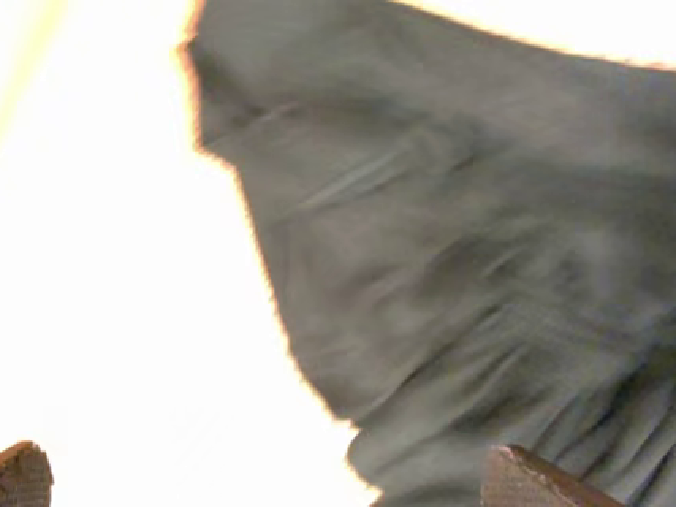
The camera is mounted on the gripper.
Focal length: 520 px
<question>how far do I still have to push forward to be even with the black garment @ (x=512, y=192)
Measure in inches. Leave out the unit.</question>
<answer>6.8</answer>
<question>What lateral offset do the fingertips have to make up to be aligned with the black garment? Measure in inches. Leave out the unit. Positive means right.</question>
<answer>+4.7</answer>
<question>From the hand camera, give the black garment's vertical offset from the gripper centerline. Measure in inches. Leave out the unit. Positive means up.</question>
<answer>+0.3</answer>
